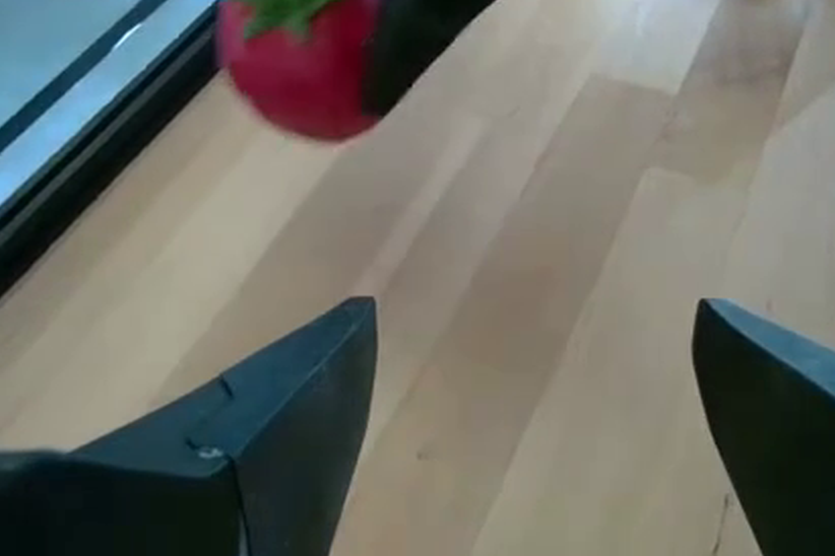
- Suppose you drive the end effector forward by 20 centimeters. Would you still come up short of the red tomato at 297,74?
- no
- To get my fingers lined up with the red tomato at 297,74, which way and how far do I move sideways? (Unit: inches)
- left: 3 inches
